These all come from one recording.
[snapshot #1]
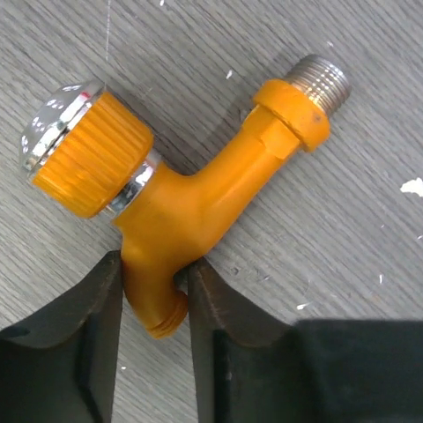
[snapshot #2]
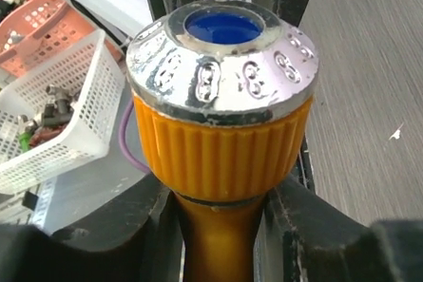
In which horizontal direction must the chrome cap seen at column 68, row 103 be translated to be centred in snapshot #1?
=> right
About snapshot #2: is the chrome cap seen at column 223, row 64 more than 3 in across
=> no
